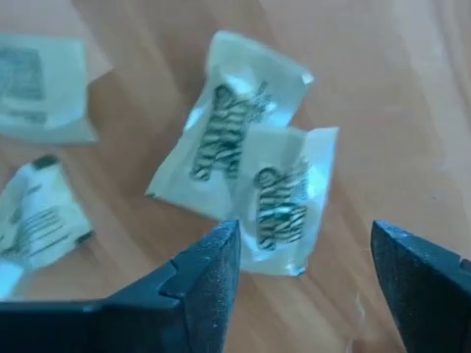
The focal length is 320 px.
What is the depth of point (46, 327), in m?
0.036
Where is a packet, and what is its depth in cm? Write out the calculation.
Position in the image: (23, 70)
Endpoints: (28, 36), (28, 140)
Span in pixels = 140 − 36 = 104 px
Physical span ≈ 3.3 cm
Distance = focal length × physical span / span in pixels = 320 × 3.3 / 104 = 10.2 cm
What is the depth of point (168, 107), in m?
0.106
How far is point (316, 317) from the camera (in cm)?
13.9
